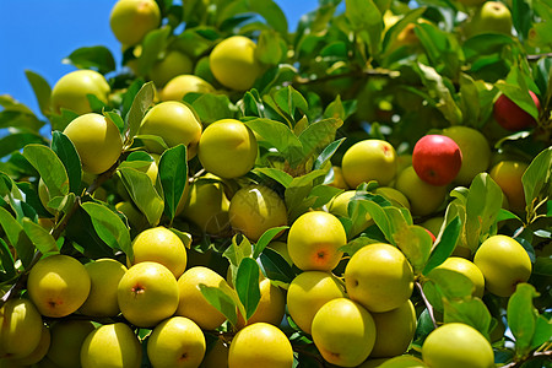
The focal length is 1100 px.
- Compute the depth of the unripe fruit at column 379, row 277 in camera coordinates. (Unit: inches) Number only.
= 29.6
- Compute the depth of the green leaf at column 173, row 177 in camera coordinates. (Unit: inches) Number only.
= 33.8
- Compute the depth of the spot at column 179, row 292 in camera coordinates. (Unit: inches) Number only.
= 31.3
